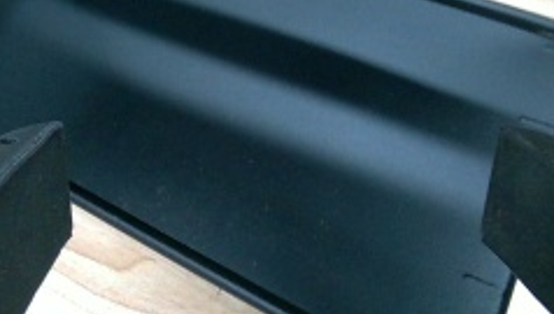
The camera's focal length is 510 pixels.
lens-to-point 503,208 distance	9.7 centimetres
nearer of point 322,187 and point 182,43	point 322,187
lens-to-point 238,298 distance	22.9 centimetres
